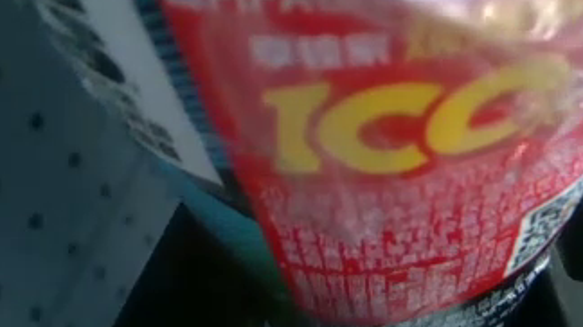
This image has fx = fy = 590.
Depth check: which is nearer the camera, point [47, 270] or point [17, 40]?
point [17, 40]
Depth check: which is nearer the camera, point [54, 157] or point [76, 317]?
point [54, 157]
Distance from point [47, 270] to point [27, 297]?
11 millimetres
